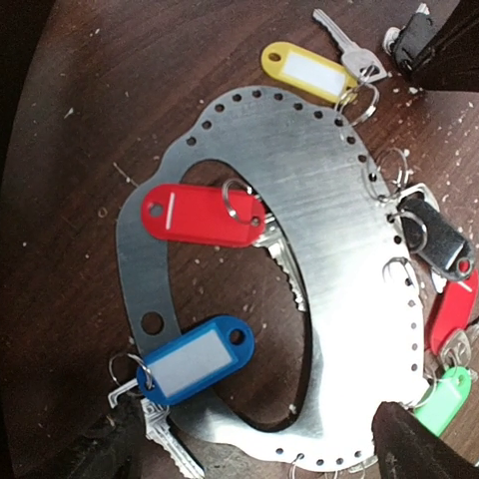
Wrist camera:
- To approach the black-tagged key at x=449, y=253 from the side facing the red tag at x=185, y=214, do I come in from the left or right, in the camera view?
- Left.
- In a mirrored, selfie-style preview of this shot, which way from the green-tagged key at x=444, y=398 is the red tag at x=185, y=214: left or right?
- Right.
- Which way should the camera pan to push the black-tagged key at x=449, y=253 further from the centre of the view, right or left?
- Left.
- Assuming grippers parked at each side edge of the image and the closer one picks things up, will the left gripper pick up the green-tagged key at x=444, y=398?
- No.
